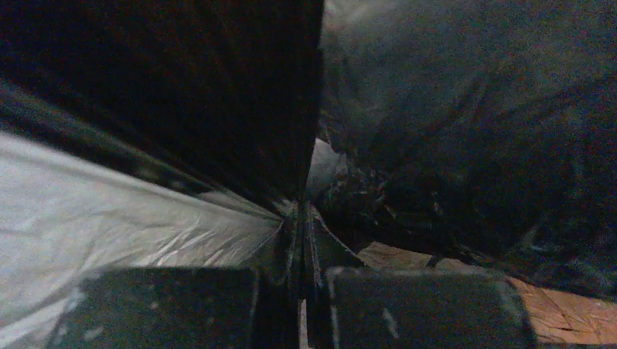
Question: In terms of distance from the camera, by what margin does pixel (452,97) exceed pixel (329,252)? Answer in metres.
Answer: About 0.047 metres

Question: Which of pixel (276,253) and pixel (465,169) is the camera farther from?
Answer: Pixel (465,169)

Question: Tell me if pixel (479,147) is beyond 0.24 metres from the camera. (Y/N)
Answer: N

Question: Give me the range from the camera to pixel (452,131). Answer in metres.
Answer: About 0.135 metres

